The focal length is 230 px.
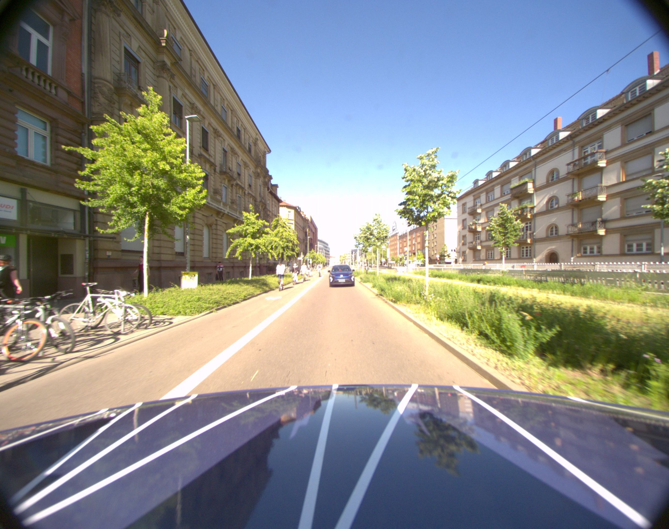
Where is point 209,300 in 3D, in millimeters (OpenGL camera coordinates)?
(-4778, -1247, -8855)

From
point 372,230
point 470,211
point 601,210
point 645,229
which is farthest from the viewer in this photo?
point 470,211

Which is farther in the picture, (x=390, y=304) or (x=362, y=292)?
(x=362, y=292)

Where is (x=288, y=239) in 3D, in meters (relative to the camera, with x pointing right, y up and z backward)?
(-5.34, 3.13, -26.80)

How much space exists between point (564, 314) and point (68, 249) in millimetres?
18812

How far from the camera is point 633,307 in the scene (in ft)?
29.2

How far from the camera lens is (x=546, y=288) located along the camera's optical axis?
13.0 m

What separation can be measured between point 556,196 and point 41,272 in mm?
41357

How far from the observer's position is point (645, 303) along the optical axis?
8768 millimetres

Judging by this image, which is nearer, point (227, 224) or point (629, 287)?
point (629, 287)

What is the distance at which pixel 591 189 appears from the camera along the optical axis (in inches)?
874

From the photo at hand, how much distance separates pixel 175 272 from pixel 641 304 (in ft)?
77.6

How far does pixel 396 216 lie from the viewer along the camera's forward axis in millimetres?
8407

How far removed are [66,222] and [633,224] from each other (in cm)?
3746

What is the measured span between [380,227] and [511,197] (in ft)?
90.1

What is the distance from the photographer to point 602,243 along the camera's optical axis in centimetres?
2201

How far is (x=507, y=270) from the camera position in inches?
716

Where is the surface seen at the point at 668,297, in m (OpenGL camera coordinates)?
(13.89, -1.27, -9.80)

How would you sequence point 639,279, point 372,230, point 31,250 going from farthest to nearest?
point 372,230 → point 639,279 → point 31,250

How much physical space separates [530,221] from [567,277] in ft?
68.5

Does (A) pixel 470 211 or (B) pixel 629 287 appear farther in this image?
(A) pixel 470 211

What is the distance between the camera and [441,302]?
24.6ft

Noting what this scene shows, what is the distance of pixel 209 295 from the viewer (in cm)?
928
